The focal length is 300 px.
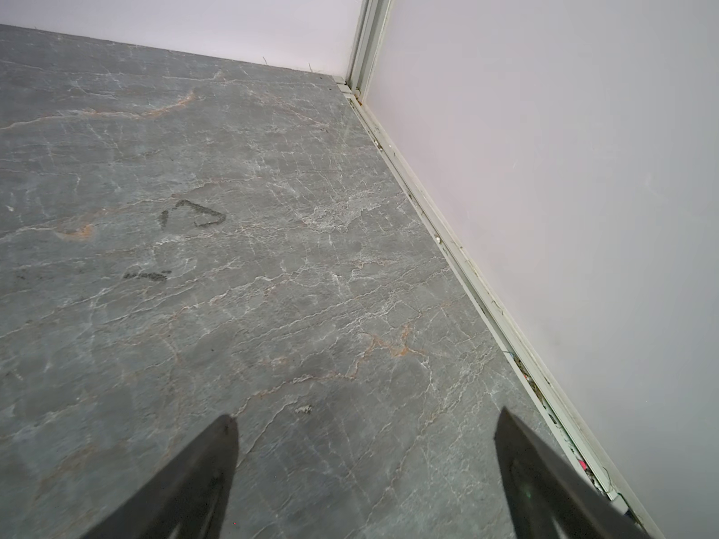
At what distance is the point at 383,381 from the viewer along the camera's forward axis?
0.752 ft

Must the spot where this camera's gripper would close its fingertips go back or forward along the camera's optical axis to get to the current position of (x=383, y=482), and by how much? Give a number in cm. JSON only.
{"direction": "forward", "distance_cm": 9.7}

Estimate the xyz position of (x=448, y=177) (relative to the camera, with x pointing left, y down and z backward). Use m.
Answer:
(-0.120, -0.116, -0.401)

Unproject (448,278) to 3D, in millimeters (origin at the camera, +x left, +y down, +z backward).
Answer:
(-91, 8, -305)

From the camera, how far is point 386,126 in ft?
1.624

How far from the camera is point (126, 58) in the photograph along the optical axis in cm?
36.5

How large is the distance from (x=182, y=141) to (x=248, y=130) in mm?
74

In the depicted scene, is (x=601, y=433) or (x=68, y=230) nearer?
(x=68, y=230)

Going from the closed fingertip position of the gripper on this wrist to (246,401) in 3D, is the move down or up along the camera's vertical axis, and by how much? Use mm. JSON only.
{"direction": "down", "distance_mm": 30}

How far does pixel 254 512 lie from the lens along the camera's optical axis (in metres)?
0.168

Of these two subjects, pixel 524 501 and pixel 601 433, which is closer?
pixel 524 501

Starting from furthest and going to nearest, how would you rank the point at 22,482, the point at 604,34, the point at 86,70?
the point at 86,70, the point at 604,34, the point at 22,482

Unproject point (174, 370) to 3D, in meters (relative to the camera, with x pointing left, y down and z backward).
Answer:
(0.116, 0.059, -0.195)

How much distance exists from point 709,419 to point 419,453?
0.214 meters

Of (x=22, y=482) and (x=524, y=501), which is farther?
(x=22, y=482)

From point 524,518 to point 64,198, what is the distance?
1.099ft

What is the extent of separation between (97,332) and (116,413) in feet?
0.169

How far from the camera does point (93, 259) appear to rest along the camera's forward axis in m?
0.219

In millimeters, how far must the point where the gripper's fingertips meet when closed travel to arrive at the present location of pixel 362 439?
121

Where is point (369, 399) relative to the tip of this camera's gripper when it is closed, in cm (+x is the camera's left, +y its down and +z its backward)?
(-0.6, 3.9, -12.3)

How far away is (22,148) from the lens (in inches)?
9.99

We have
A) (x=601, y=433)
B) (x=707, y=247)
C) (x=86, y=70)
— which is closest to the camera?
(x=707, y=247)

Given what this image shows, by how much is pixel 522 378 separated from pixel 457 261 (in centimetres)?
12.7

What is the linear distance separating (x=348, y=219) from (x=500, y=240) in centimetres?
17.8

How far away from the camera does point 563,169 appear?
27.3 cm

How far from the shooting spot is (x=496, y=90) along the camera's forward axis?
316mm

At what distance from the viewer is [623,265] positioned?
24.5 centimetres
